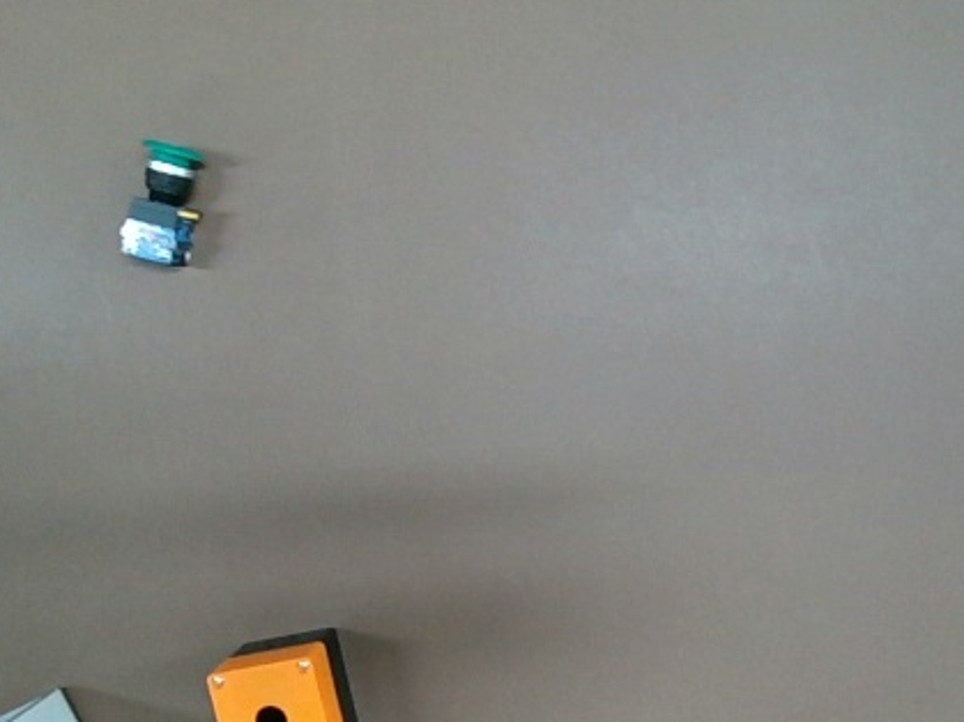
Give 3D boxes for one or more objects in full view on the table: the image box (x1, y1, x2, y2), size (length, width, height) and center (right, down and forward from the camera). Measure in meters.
small blue electronic component: [120, 138, 205, 267], [0.078, 0.042, 0.032], [-0.208, -0.103, 0.630] m

